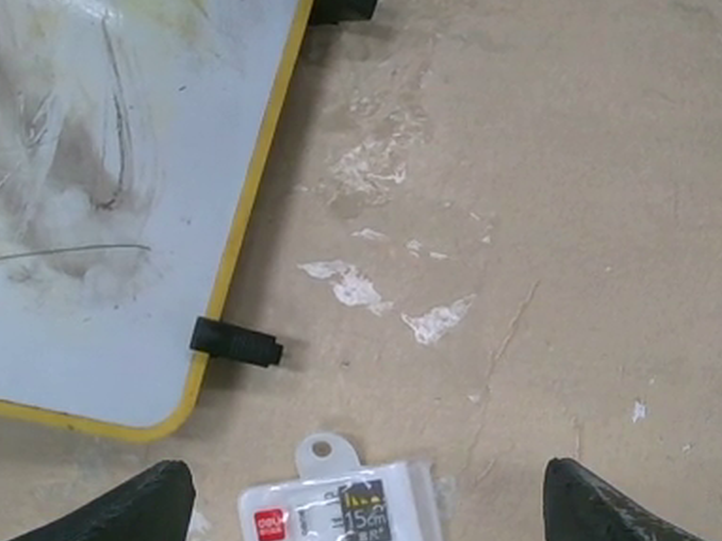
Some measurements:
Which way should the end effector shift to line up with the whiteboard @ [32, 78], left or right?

left

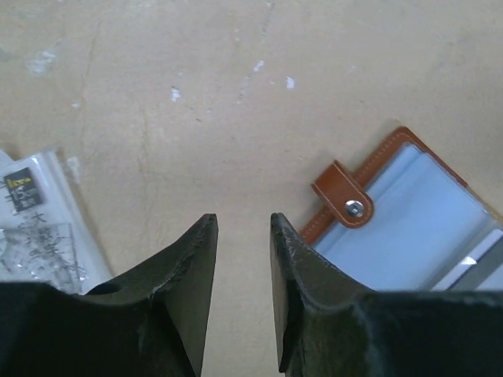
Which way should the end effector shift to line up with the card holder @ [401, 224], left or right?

right

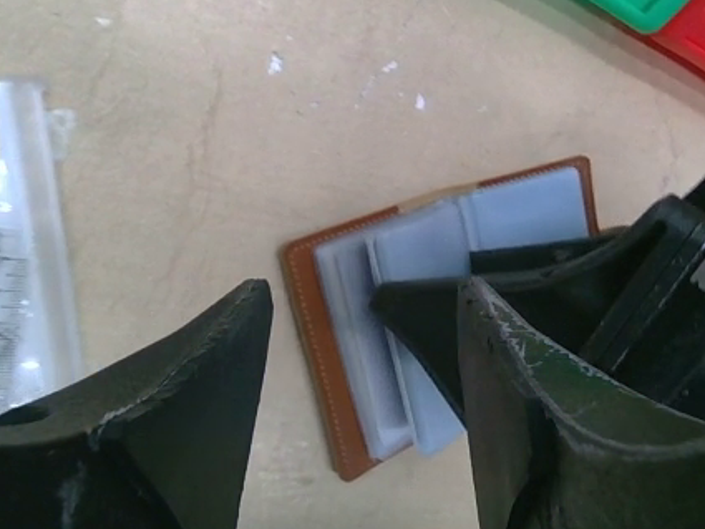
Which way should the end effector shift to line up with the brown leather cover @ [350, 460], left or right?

left

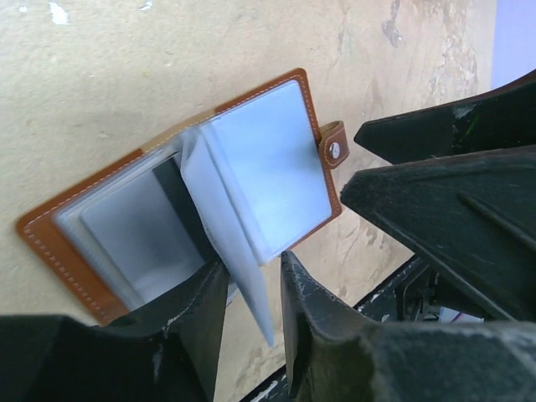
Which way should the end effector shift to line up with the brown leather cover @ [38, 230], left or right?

left

